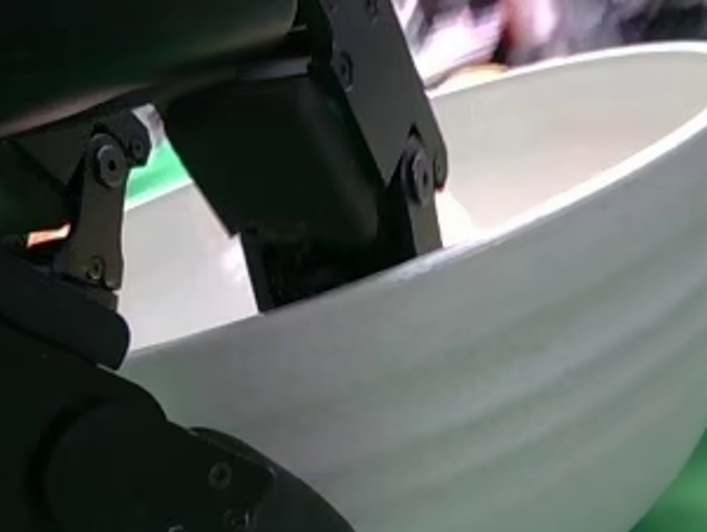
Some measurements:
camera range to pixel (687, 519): 21.2 cm
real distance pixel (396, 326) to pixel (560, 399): 3.3 cm
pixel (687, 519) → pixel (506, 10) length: 299.2 cm
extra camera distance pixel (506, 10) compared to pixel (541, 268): 290.9 cm
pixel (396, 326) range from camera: 12.4 cm
